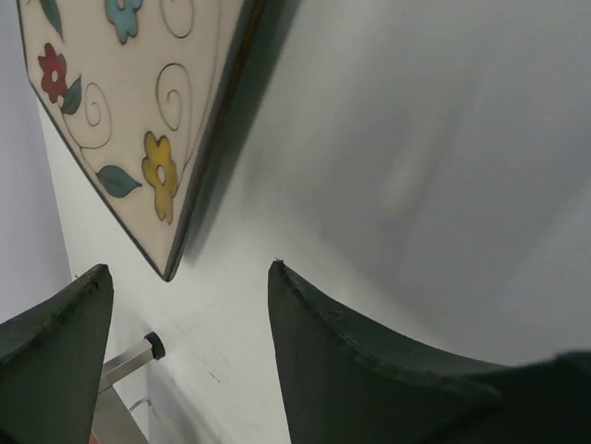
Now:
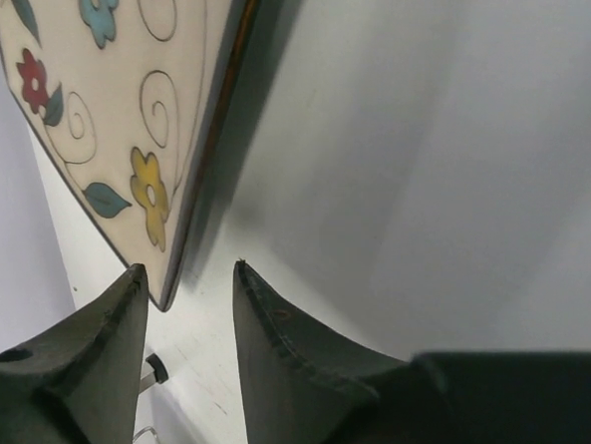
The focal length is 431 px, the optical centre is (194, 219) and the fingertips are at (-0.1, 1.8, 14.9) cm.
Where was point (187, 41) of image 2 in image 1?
[203, 38]
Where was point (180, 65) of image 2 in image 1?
[195, 58]
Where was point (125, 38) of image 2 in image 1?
[145, 35]
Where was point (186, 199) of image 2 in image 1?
[195, 176]
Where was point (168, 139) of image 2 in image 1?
[181, 123]
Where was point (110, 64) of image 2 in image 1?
[130, 58]
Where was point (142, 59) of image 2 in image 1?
[160, 53]
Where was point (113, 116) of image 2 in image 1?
[129, 104]
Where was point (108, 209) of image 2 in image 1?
[119, 189]
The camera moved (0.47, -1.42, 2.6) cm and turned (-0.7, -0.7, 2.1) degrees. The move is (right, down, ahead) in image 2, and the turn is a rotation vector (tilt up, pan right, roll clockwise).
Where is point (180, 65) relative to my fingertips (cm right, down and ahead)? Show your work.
In image 1: (195, 58)
Lens distortion: small
Without the rotation = (195, 58) rotated by (0.7, 0.7, -2.1) degrees = (194, 52)
Parallax in x = 194 - 180 = 14 px
Pixels from centre = 194 - 194 = 0 px
Depth = (focal length · move right - pixels from centre · move ahead) / parallax = (431 · 0.47 - 0 · 2.6) / 14 = (202.57 - 0) / 14 = 202.57 / 14 = 14.5 cm
Right of the camera = (x - centre x) · depth / focal length = (180 - 194) · 14.5 / 431 = -0.5 cm
Down from the camera = (y - centre y) · depth / focal length = (65 - 219) · 14.5 / 431 = -5.2 cm
Offset = (right, down, depth) - fingertips = (-0.5, -5.2, 14.5) - (-0.1, 1.8, 14.9) = (-0.4, -7.0, -0.4) cm
Between the fingers? no
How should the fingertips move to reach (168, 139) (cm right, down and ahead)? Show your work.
In image 1: (181, 123)
Lens distortion: small
Without the rotation = (181, 123) rotated by (0.7, 0.7, -2.1) degrees = (183, 118)
Parallax in y = 118 - 139 = -21 px
Pixels from centre = 118 - 219 = -101 px
Depth = (focal length · move down - pixels from centre · move ahead) / parallax = (431 · (-1.42) - (-101) · 2.6) / (-21) = (-612.02 - (-262.6)) / (-21) = -349.42 / (-21) = 16.6 cm
Right of the camera = (x - centre x) · depth / focal length = (168 - 194) · 16.6 / 431 = -1.0 cm
Down from the camera = (y - centre y) · depth / focal length = (139 - 219) · 16.6 / 431 = -3.1 cm
Offset = (right, down, depth) - fingertips = (-1.0, -3.1, 16.6) - (-0.1, 1.8, 14.9) = (-0.9, -4.9, 1.7) cm
Between the fingers? no
